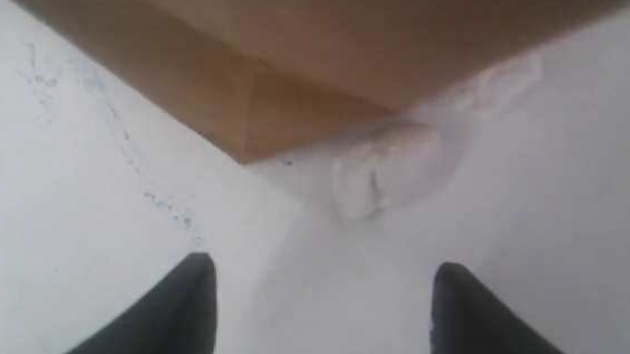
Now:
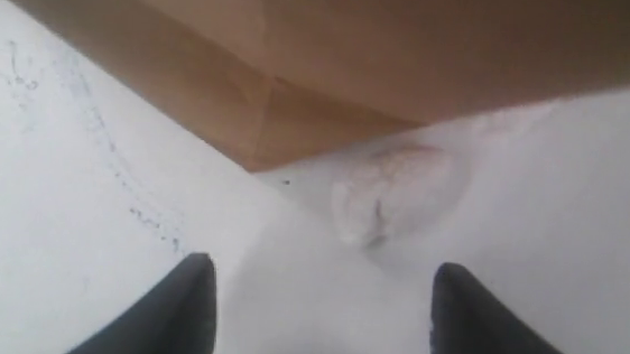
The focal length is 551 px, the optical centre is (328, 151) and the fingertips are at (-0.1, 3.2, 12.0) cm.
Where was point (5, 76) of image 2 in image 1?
[26, 75]
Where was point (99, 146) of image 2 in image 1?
[114, 136]
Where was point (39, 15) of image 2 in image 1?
[45, 17]
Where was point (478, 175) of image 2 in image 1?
[465, 149]
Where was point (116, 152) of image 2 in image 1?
[129, 141]
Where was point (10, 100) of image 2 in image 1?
[31, 96]
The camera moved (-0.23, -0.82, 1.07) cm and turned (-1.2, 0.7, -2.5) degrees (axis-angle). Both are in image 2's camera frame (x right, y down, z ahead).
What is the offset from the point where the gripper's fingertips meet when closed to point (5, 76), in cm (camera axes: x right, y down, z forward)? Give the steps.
In image 1: (26, 75)
Lens distortion: small
Without the rotation = (26, 75) rotated by (1.2, -0.7, 2.5) degrees = (20, 49)
Parallax in y = 49 - 76 = -27 px
Pixels from centre = 49 - 151 = -102 px
Depth = (focal length * move down - pixels from centre * move ahead) / parallax = (551 * (-0.82) - (-102) * 1.07) / (-27) = (-451.82 - (-109.14)) / (-27) = -342.68 / (-27) = 12.7 cm
Right of the camera = (x - centre x) * depth / focal length = (5 - 328) * 12.7 / 551 = -7.4 cm
Down from the camera = (y - centre y) * depth / focal length = (76 - 151) * 12.7 / 551 = -1.7 cm
From the fingertips = (right, down, depth) - fingertips = (-7.4, -1.7, 12.7) - (-0.1, 3.2, 12.0) = (-7.3, -4.9, 0.7) cm
Would closing now pinch that exact spot? no
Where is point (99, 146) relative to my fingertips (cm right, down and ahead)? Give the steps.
In image 1: (114, 136)
Lens distortion: small
Without the rotation = (114, 136) rotated by (1.2, -0.7, 2.5) degrees = (107, 115)
Parallax in y = 115 - 146 = -31 px
Pixels from centre = 115 - 151 = -36 px
Depth = (focal length * move down - pixels from centre * move ahead) / parallax = (551 * (-0.82) - (-36) * 1.07) / (-31) = (-451.82 - (-38.52)) / (-31) = -413.3 / (-31) = 13.3 cm
Right of the camera = (x - centre x) * depth / focal length = (99 - 328) * 13.3 / 551 = -5.5 cm
Down from the camera = (y - centre y) * depth / focal length = (146 - 151) * 13.3 / 551 = -0.1 cm
From the fingertips = (right, down, depth) - fingertips = (-5.5, -0.1, 13.3) - (-0.1, 3.2, 12.0) = (-5.4, -3.3, 1.3) cm
Would closing now pinch that exact spot? no
